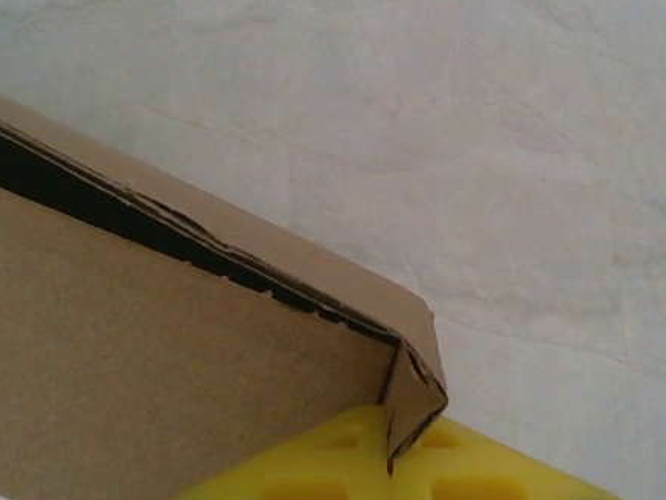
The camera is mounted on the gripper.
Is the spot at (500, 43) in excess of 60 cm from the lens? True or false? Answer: false
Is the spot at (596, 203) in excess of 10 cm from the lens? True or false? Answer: true
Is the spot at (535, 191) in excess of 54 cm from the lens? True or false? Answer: false
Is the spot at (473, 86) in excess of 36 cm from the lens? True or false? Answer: false
